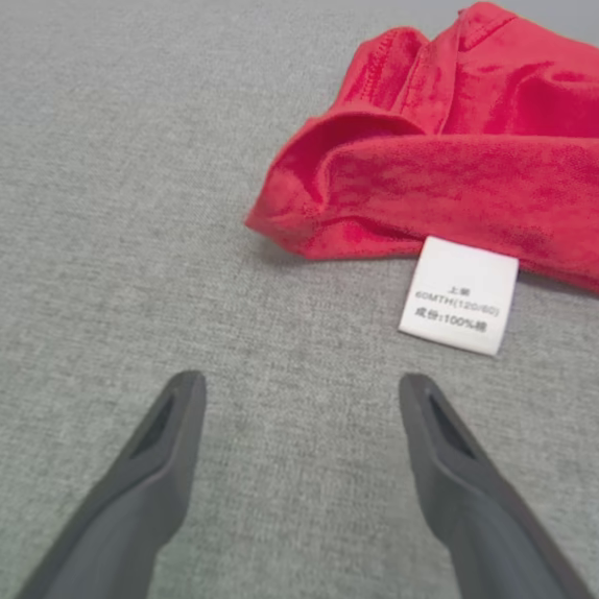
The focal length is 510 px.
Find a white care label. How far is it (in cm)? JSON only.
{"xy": [459, 296], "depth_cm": 13.7}
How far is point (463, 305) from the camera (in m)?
0.14
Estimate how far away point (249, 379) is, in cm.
12.5
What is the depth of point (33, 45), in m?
0.24
